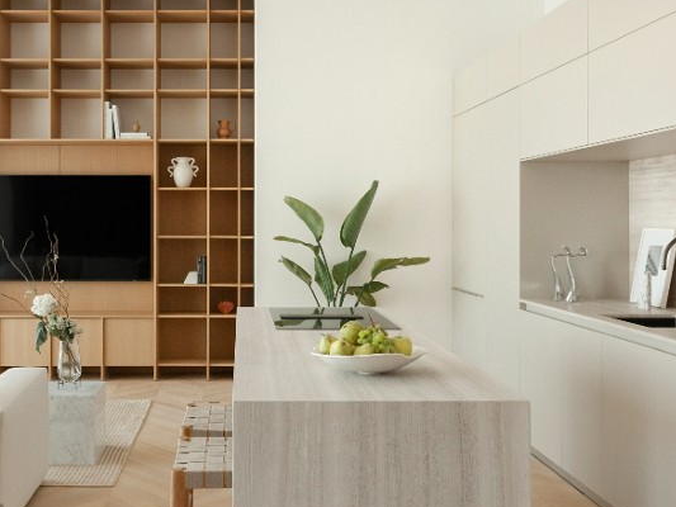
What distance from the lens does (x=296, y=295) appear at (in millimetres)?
6096

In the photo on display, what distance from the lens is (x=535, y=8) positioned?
6.19 metres

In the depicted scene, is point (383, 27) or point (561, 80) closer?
point (561, 80)

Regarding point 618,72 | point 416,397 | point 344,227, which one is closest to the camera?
point 416,397

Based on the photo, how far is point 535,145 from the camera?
4511 mm

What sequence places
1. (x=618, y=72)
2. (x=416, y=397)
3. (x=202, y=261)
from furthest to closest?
(x=202, y=261), (x=618, y=72), (x=416, y=397)

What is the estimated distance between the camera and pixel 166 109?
23.1 feet

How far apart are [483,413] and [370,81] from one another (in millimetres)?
4491

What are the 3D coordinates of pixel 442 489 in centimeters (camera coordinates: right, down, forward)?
(22, 52, 187)

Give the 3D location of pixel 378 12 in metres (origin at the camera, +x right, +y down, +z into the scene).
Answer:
(0.26, -1.67, 6.10)

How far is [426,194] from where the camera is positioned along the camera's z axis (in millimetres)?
6081

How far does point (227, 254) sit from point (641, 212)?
139 inches

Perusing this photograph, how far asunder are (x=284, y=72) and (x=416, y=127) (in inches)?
39.4

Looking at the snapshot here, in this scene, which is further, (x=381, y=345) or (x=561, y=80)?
(x=561, y=80)

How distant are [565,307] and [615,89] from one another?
107cm

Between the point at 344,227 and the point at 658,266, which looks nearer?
the point at 658,266

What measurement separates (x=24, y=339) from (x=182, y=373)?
4.23 feet

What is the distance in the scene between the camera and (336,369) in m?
2.24

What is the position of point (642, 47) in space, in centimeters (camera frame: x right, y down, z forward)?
(116, -79, 348)

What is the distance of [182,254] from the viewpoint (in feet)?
23.1

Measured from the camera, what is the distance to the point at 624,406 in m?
3.43

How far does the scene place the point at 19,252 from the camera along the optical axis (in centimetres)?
680

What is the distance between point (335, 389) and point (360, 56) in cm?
443
